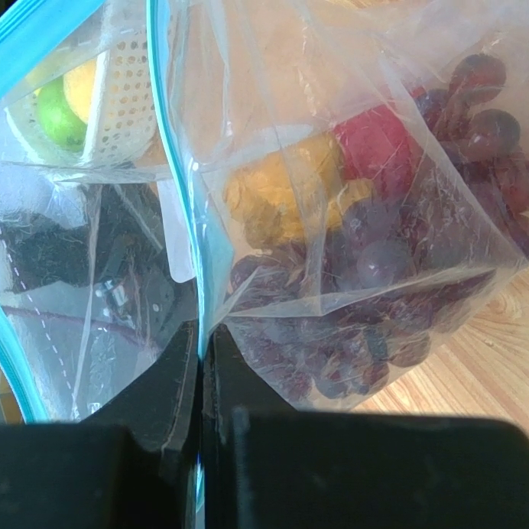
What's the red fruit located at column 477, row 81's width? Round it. approx. 1 inch
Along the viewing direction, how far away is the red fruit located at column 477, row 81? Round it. approx. 9 inches
